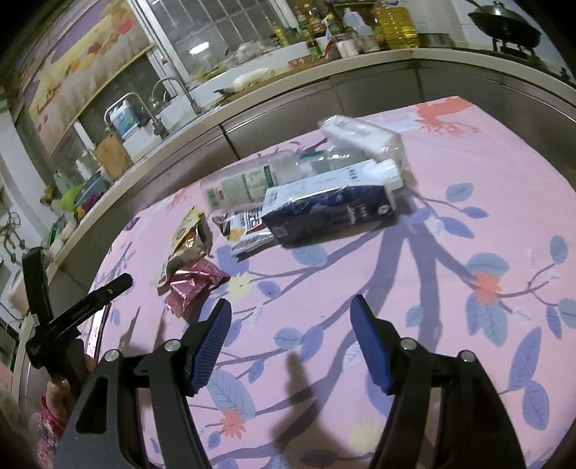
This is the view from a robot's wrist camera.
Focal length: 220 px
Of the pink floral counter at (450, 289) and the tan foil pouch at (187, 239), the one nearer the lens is the pink floral counter.
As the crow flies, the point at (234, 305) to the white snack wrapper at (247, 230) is 9.0 cm.
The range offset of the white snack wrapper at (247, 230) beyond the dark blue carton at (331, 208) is 6.9 cm.
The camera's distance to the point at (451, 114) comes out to 27.0 cm.
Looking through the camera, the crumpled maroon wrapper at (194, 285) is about 23.5 cm away.
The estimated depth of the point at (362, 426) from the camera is 10.2 cm.
